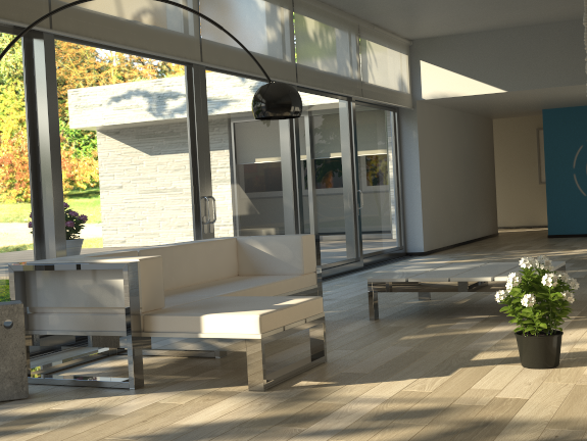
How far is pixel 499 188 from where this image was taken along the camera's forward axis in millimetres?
19546

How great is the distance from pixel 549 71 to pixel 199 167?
6.26 meters

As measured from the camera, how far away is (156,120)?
23.2 feet

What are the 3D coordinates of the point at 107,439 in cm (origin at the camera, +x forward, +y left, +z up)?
(363, 74, -87)

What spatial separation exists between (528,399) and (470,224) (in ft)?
37.7

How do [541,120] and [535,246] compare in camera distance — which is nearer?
[535,246]

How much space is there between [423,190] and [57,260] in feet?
28.2

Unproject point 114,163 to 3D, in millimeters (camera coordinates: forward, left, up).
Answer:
(6557, 1291, 410)

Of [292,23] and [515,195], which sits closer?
[292,23]

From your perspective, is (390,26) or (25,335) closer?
(25,335)

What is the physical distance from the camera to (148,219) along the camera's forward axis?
6912 millimetres

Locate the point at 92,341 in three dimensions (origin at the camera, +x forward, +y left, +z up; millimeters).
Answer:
(4781, 1058, -636)

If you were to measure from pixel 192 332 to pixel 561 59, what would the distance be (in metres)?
8.79

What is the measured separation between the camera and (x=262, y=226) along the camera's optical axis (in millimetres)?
8620

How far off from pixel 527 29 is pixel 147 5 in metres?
6.73

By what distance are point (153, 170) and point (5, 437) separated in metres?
3.49

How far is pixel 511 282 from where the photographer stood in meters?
4.50

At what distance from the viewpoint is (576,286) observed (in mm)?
4607

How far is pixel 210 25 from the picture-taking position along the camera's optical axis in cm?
774

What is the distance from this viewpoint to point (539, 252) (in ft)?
40.2

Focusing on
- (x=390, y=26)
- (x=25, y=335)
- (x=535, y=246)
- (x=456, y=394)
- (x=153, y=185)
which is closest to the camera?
(x=456, y=394)

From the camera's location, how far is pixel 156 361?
535 centimetres

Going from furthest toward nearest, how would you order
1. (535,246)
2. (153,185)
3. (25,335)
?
(535,246), (153,185), (25,335)
